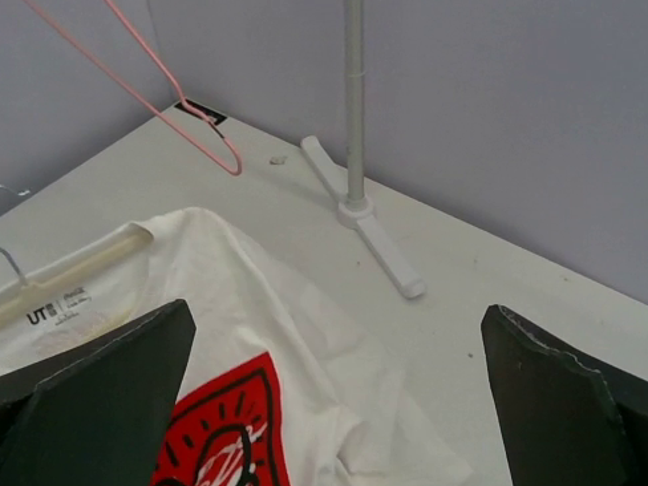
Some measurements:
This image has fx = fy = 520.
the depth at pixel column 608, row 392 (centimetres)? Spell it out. eight centimetres
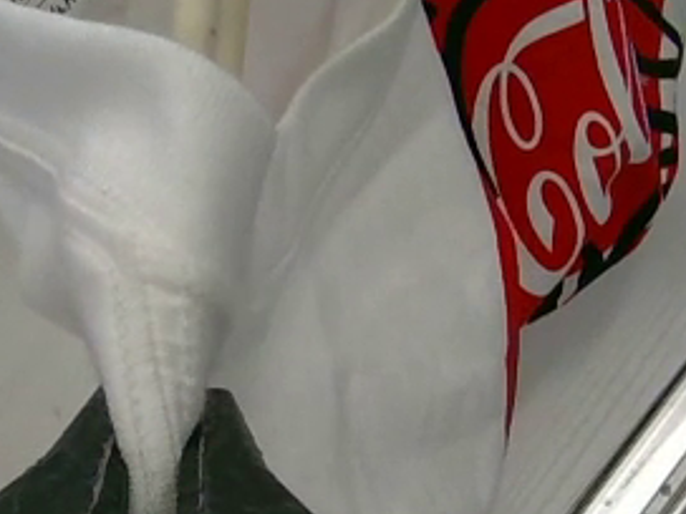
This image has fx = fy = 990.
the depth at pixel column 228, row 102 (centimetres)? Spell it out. twelve centimetres
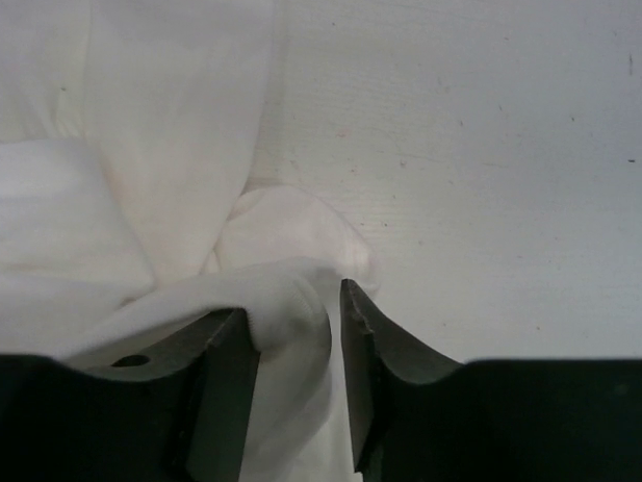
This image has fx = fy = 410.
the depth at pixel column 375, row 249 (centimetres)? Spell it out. twenty-three centimetres
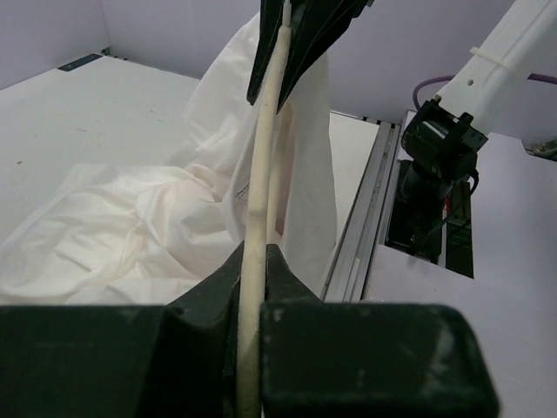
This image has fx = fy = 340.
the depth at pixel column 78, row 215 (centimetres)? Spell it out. forty-two centimetres
